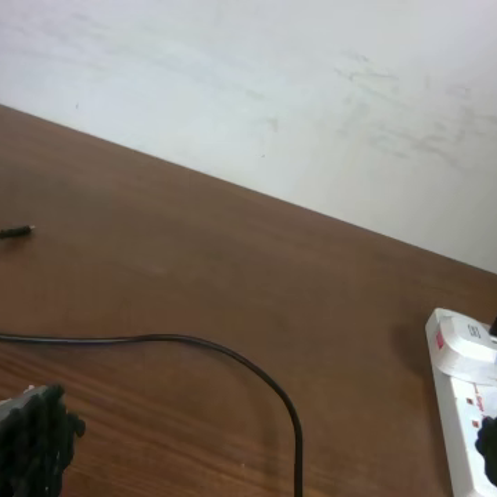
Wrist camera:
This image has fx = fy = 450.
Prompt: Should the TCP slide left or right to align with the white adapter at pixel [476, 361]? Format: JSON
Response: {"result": "right"}

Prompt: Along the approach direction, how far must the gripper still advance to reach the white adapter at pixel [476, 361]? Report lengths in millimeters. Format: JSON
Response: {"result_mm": 212}

